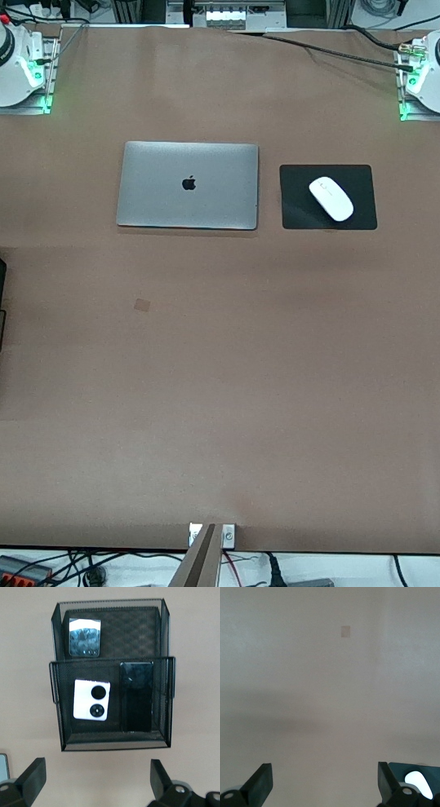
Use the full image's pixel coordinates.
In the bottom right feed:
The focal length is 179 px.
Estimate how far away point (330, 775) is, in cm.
53.6
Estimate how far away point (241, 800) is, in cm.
9.9
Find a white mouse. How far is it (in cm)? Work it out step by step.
Position in the image: (417, 781)
Opposite edges: (407, 774), (430, 790)
Span in pixels = sqrt((430 - 407)^2 + (790 - 774)^2) = 28 px
Real span ≈ 8.2 cm
Depth = focal length * real span / span in pixels = 179 * 8.2 / 28 = 52.4 cm
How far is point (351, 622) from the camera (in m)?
0.469
